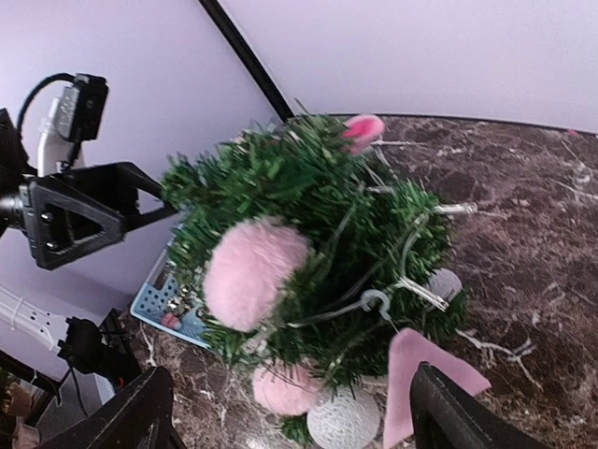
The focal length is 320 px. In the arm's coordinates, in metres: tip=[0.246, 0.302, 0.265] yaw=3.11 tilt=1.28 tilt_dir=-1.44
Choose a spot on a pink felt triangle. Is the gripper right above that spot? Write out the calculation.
Pink felt triangle: pixel (412, 350)
Where the gripper would land: (385, 431)
Gap right in the image: about 0.033 m
Gap up in the image: about 0.029 m
Image right, in the arm's axes = (cos(yaw), sin(yaw)) = (cos(3.11), sin(3.11)) = (-1.000, 0.032)
Image up, in the arm's axes = (-sin(yaw), cos(yaw)) = (-0.032, -1.000)
Move = gap right * image right + gap up * image up = 0.033 * (-1.000, 0.032) + 0.029 * (-0.032, -1.000) = (-0.034, -0.028) m
New position = tip + move = (0.246, 0.302) + (-0.034, -0.028) = (0.212, 0.274) m
Length of the move = sqrt((-0.034)^2 + (-0.028)^2) = 0.044 m
Lined up (within 0.02 m)? 0.044 >= 0.02, so no
